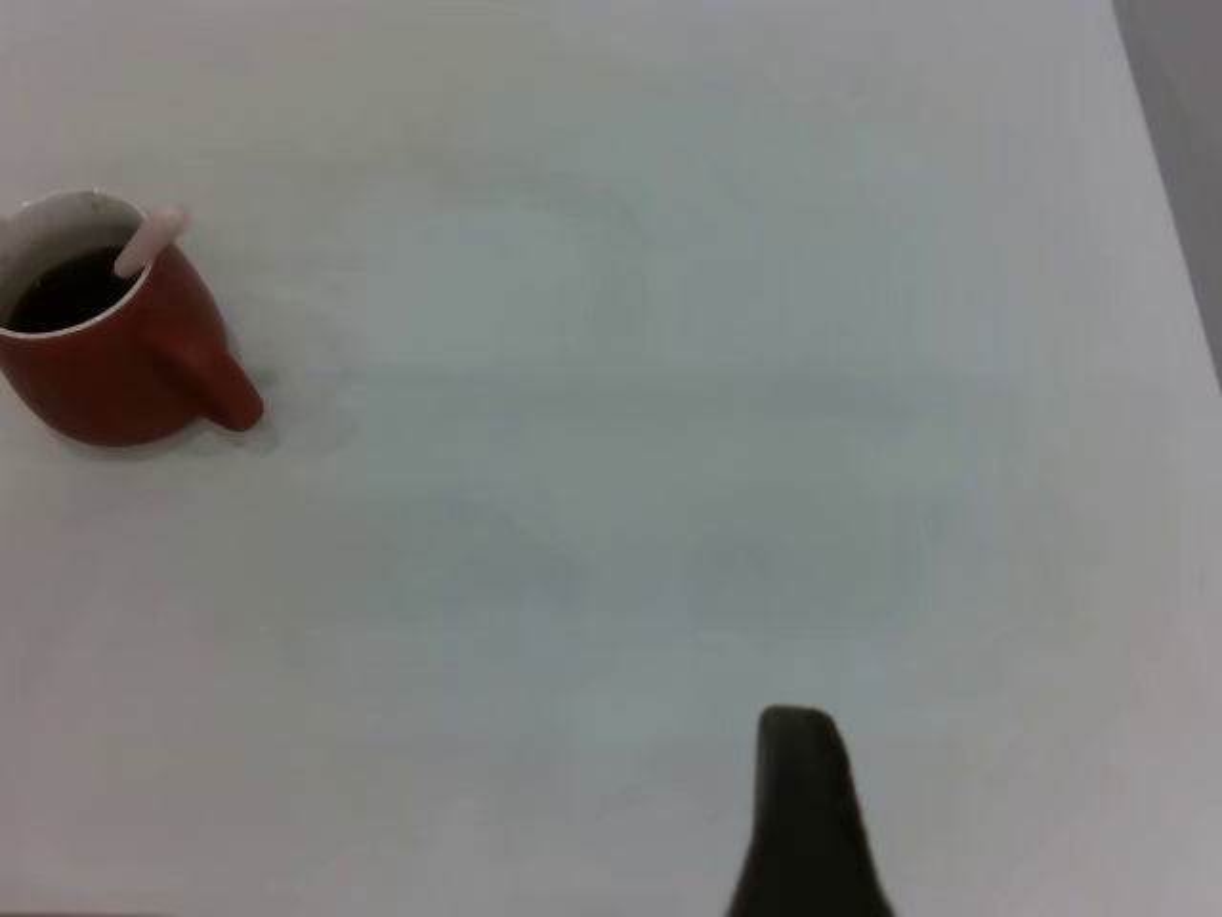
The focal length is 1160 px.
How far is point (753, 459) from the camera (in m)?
0.554
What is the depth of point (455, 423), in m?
0.564
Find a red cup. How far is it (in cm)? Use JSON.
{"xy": [105, 346], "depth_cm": 49.9}
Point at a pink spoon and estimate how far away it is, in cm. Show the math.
Position in the image: (147, 241)
Opposite edges: (121, 275), (179, 206)
Span in pixels = sqrt((179 - 121)^2 + (275 - 206)^2) = 90 px
Actual span ≈ 4.3 cm
Distance from the camera = focal length * actual span / span in pixels = 1160 * 4.3 / 90 = 55.4 cm
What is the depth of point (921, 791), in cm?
47.6
